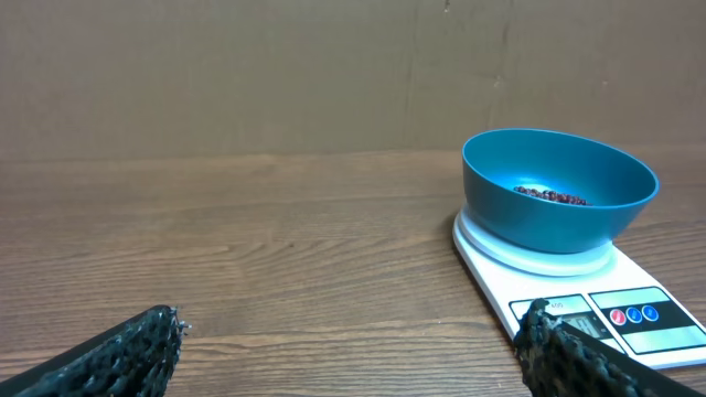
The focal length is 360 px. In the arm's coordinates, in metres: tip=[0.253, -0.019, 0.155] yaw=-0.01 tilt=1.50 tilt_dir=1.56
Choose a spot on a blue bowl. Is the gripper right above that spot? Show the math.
Blue bowl: at (535, 159)
Where the gripper would land: below the picture
Offset right in the picture ≈ 0.212 m
Offset up in the picture ≈ 0.316 m
Picture right, in the arm's axes = (cos(yaw), sin(yaw)) = (cos(-0.01), sin(-0.01)) = (1.000, -0.010)
Picture up, in the arm's axes = (-sin(yaw), cos(yaw)) = (0.010, 1.000)
Move = offset right × picture right + offset up × picture up = 0.212 × (1.000, -0.010) + 0.316 × (0.010, 1.000) = (0.215, 0.314) m
Goal = tip + move = (0.253, -0.019) + (0.215, 0.314) = (0.468, 0.295) m
Distance to move = √(0.215² + 0.314²) = 0.381 m
Lined up (within 0.02 m)? 0.381 ≥ 0.02, so no
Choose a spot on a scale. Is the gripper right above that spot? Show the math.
Scale: at (607, 298)
Where the gripper would land: below the picture
Offset right in the picture ≈ 0.214 m
Offset up in the picture ≈ 0.149 m
Picture right, in the arm's axes = (cos(yaw), sin(yaw)) = (cos(-0.01), sin(-0.01)) = (1.000, -0.010)
Picture up, in the arm's axes = (-sin(yaw), cos(yaw)) = (0.010, 1.000)
Move = offset right × picture right + offset up × picture up = 0.214 × (1.000, -0.010) + 0.149 × (0.010, 1.000) = (0.215, 0.147) m
Goal = tip + move = (0.253, -0.019) + (0.215, 0.147) = (0.468, 0.128) m
Distance to move = √(0.215² + 0.147²) = 0.260 m
Lined up (within 0.02 m)? 0.260 ≥ 0.02, so no
